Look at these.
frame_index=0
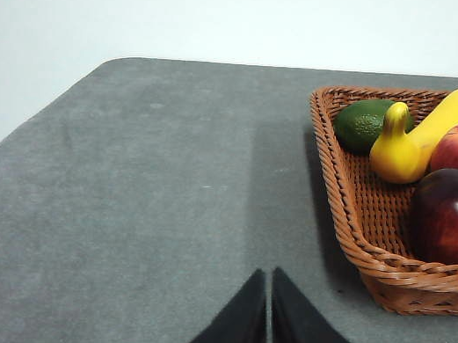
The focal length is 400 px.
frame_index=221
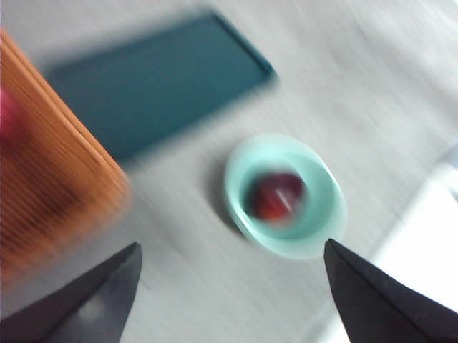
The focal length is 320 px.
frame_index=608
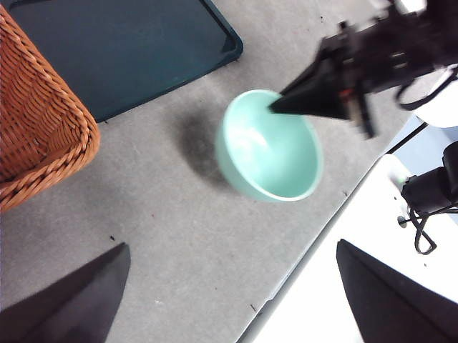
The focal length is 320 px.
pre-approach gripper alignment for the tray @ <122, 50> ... 13.1cm to the left, 7.1cm up
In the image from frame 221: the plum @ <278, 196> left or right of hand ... right
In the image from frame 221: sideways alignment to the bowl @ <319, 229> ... 8.7cm to the right
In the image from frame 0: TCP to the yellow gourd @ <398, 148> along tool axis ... 20.1cm
